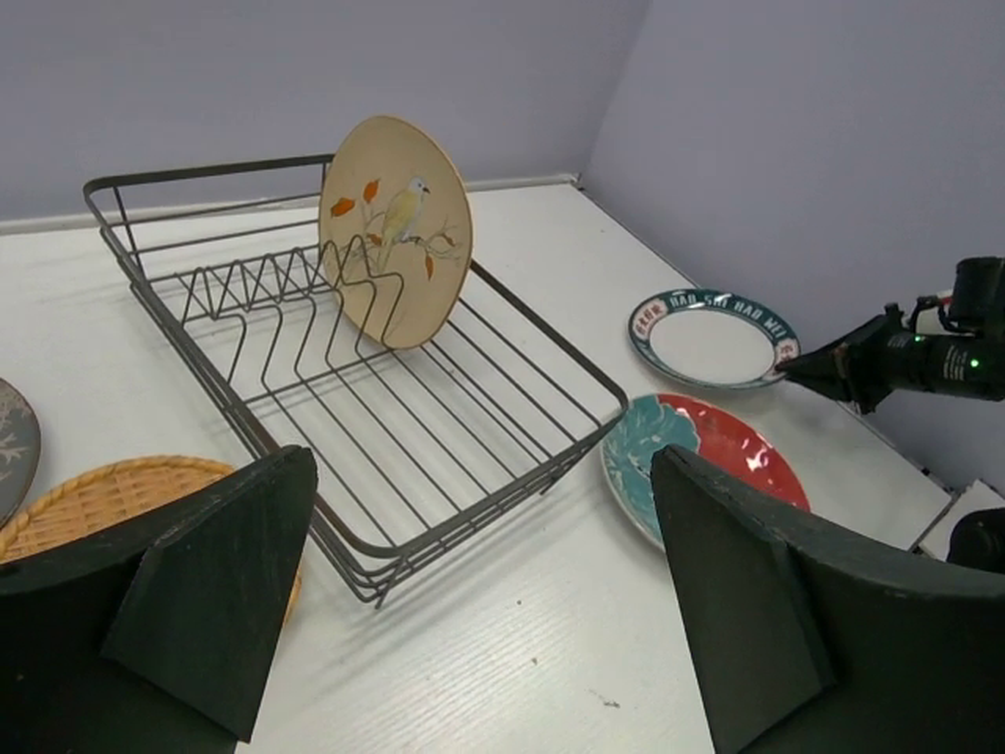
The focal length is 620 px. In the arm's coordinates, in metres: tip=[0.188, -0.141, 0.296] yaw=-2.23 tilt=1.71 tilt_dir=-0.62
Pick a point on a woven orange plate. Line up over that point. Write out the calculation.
Woven orange plate: pixel (113, 494)
Where the gripper would land: below the picture
Gap right in the picture ≈ -0.186 m
Gap up in the picture ≈ 0.150 m
Picture right, in the arm's axes = (cos(yaw), sin(yaw)) = (cos(-2.23), sin(-2.23)) = (-0.612, -0.790)
Picture up, in the arm's axes = (-sin(yaw), cos(yaw)) = (0.790, -0.612)
Move = gap right × picture right + gap up × picture up = -0.186 × (-0.612, -0.790) + 0.150 × (0.790, -0.612) = (0.232, 0.055) m
Goal = tip + move = (0.188, -0.141) + (0.232, 0.055) = (0.420, -0.086) m
Length of the move = √(0.232² + 0.055²) = 0.238 m
Lined up before the move (within 0.02 m)? 0.238 ≥ 0.02, so no
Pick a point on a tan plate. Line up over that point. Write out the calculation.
Tan plate: pixel (396, 228)
Where the gripper would land: below the picture
Gap right in the picture ≈ -0.045 m
Gap up in the picture ≈ 0.399 m
Picture right, in the arm's axes = (cos(yaw), sin(yaw)) = (cos(-2.23), sin(-2.23)) = (-0.612, -0.790)
Picture up, in the arm's axes = (-sin(yaw), cos(yaw)) = (0.790, -0.612)
Move = gap right × picture right + gap up × picture up = -0.045 × (-0.612, -0.790) + 0.399 × (0.790, -0.612) = (0.343, -0.209) m
Goal = tip + move = (0.188, -0.141) + (0.343, -0.209) = (0.531, -0.350) m
Length of the move = √(0.343² + (-0.209)²) = 0.402 m
Lined up before the move (within 0.02 m)? 0.402 ≥ 0.02, so no
